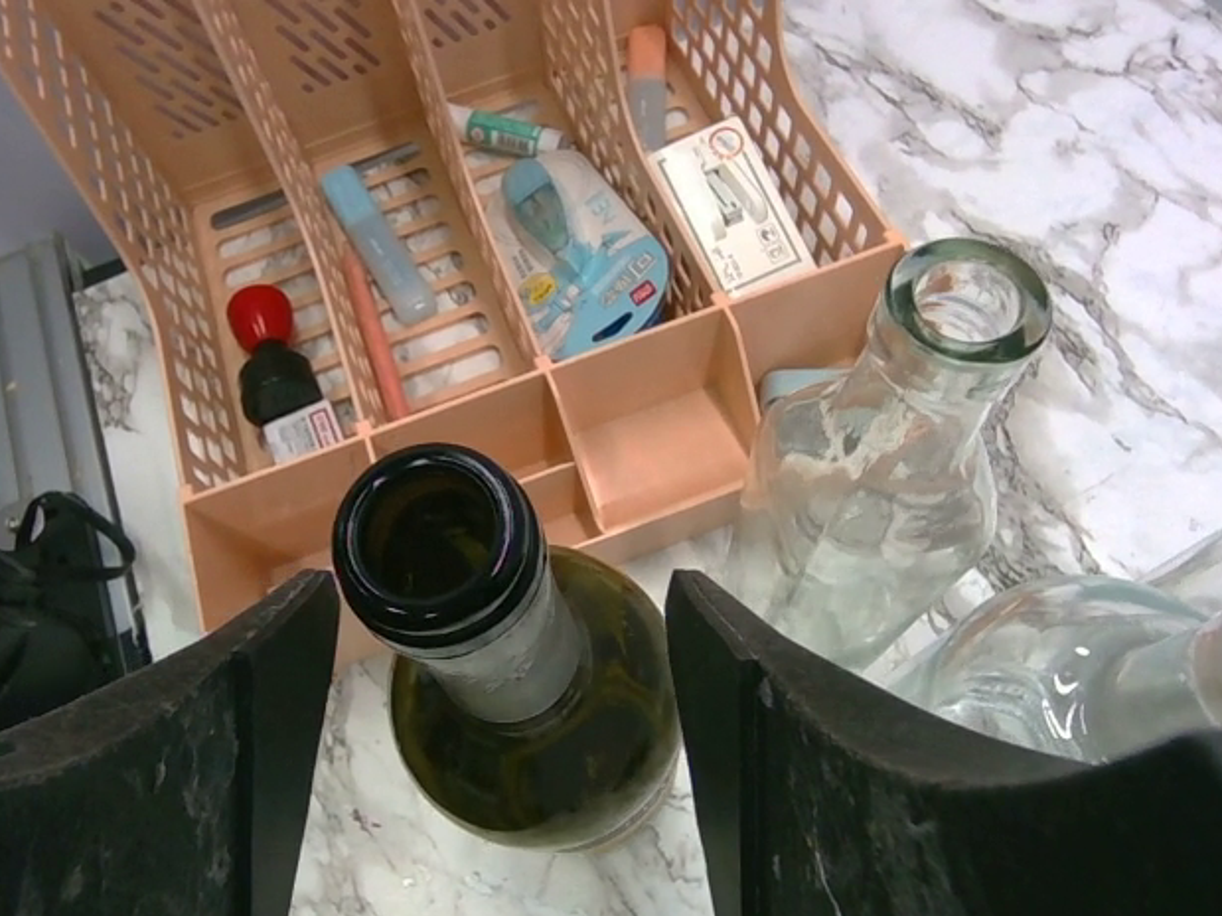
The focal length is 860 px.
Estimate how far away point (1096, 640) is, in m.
0.21
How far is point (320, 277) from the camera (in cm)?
39.6
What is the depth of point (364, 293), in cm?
47.7
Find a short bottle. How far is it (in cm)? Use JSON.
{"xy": [283, 405], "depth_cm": 43.4}
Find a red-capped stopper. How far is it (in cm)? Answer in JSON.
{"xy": [261, 306], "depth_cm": 45.6}
